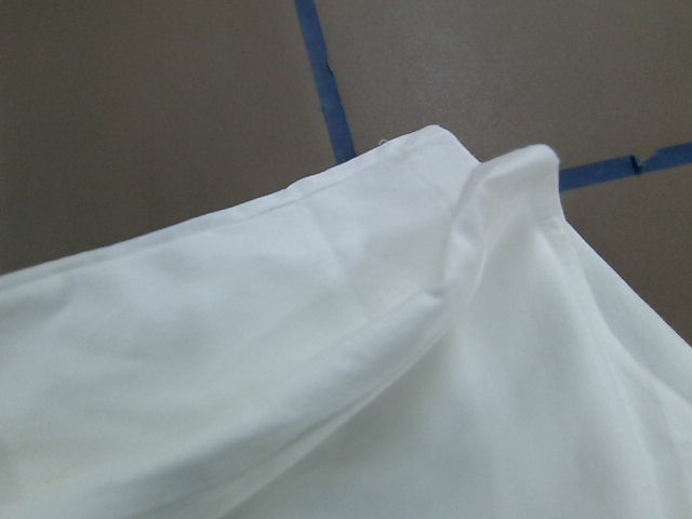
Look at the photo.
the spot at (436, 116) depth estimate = 0.233 m
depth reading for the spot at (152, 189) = 0.225 m
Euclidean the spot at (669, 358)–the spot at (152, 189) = 0.229 m
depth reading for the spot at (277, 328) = 0.200 m
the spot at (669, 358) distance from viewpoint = 0.198 m
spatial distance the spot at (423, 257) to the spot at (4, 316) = 0.172 m
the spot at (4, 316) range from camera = 0.202 m
